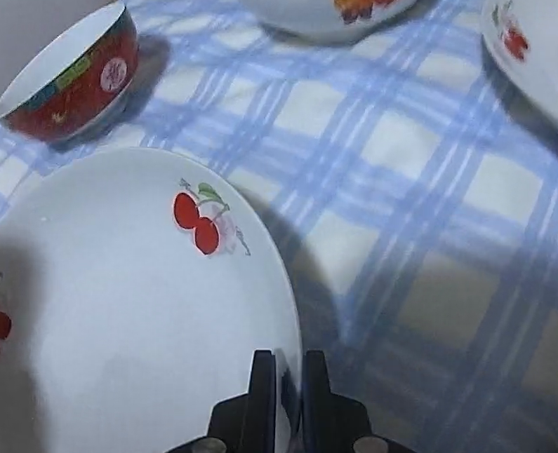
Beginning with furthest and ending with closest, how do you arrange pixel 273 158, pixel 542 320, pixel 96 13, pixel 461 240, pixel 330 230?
pixel 96 13, pixel 273 158, pixel 330 230, pixel 461 240, pixel 542 320

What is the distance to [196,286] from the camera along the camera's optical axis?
0.162 metres

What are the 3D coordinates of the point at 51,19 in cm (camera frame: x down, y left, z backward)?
(-59.0, 63.4, -99.3)

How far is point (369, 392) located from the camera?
138 mm

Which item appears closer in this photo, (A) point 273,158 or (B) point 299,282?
(B) point 299,282

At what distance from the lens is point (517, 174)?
16.2cm

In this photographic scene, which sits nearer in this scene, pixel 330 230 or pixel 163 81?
pixel 330 230

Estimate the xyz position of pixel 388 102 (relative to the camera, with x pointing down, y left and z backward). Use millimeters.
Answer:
(-60, -52, -196)

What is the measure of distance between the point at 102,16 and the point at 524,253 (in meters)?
0.296

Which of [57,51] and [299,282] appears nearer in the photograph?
[299,282]

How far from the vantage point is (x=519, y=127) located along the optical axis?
174 millimetres

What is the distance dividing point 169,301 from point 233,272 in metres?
0.031

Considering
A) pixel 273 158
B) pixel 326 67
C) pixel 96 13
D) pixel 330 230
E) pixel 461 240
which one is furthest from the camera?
pixel 96 13

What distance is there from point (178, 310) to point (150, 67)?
195mm

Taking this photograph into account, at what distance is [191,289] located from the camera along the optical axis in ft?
0.533

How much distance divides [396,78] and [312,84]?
0.042 m

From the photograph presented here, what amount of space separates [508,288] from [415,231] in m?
0.043

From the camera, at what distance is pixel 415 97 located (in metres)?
0.195

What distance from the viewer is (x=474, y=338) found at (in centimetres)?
13.4

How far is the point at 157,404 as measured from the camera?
14.7 centimetres

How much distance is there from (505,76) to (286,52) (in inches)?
5.05

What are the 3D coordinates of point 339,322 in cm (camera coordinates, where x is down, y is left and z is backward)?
(3.5, -2.2, -15.5)

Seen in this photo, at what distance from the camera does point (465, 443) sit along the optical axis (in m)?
0.118
